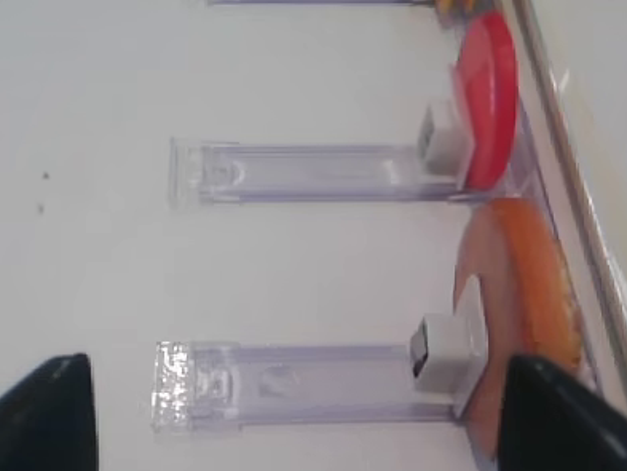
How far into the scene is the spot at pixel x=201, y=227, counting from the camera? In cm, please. around 37.8 cm
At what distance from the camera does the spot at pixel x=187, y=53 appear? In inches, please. around 17.4 in
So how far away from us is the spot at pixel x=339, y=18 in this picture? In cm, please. around 46.4 cm
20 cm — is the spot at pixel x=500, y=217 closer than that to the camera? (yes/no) no
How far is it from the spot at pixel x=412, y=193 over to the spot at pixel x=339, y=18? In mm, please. around 134 mm
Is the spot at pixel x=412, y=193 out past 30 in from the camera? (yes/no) no
